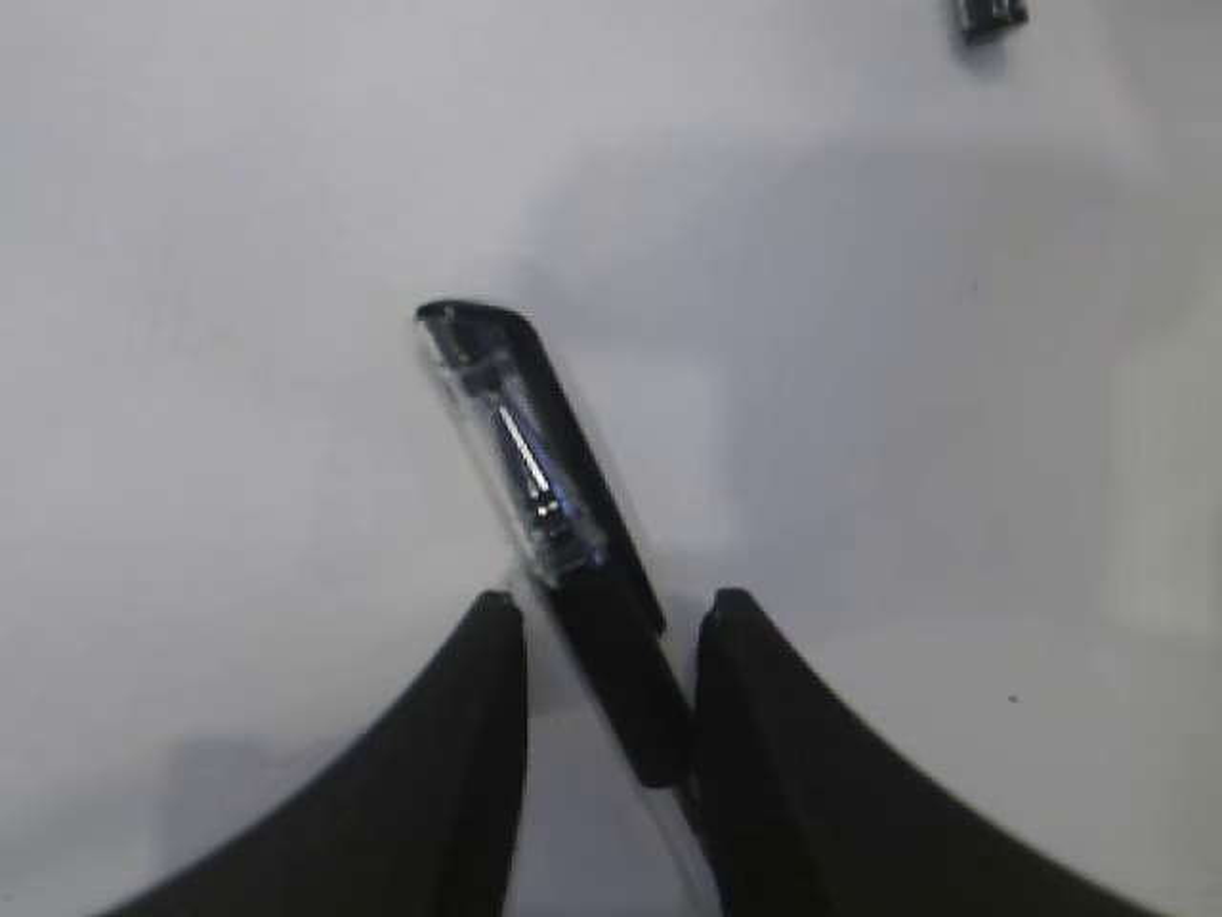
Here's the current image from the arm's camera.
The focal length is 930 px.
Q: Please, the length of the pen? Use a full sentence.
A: At its longest, the pen measures roughly 2.7 inches.
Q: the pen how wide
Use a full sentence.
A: The width of the pen is 0.6 inches.
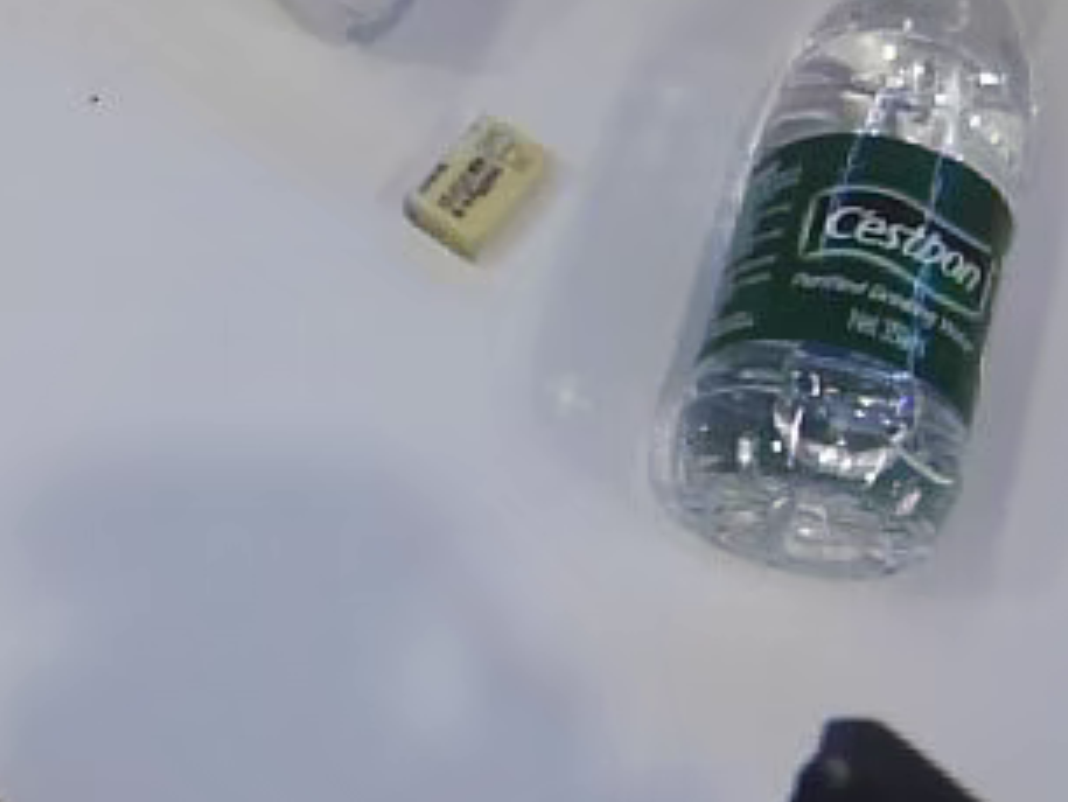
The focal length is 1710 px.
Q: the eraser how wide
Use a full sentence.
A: The width of the eraser is 1.4 inches.
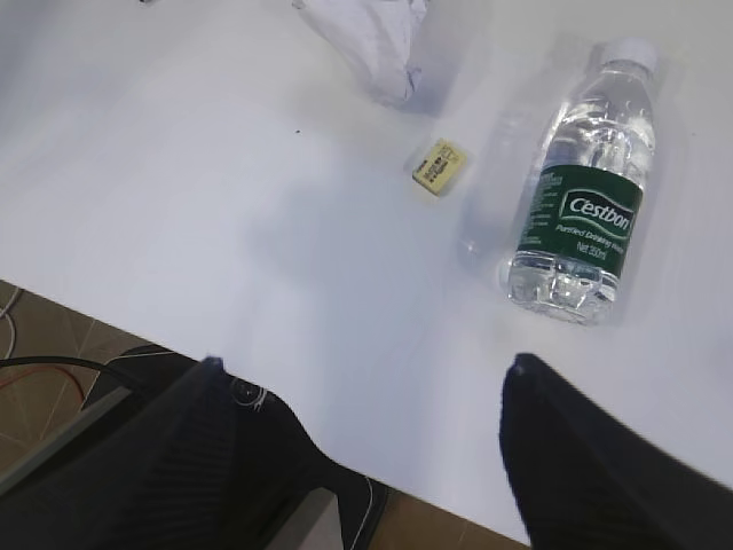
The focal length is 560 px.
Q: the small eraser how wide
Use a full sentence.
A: The width of the small eraser is 0.9 inches.
